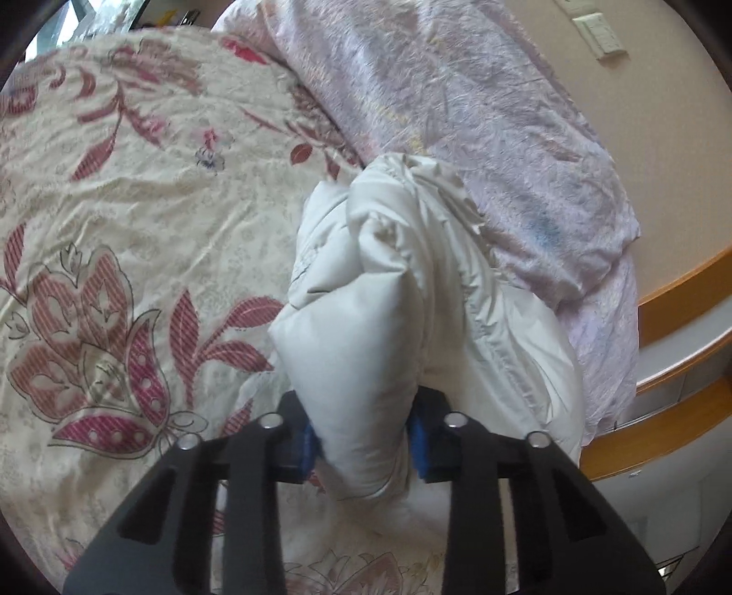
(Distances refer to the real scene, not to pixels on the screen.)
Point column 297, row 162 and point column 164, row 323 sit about 16.0 centimeters from each other.
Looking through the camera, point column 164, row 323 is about 9.8 centimeters away.
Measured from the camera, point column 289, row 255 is 16.6 centimeters away.
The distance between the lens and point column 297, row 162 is 20.1 centimeters.
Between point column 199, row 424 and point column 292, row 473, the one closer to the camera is point column 292, row 473.
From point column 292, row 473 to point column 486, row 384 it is 11.2 centimeters.
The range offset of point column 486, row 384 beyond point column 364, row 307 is 6.3 centimeters.
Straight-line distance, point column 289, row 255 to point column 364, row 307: 10.5 centimeters.
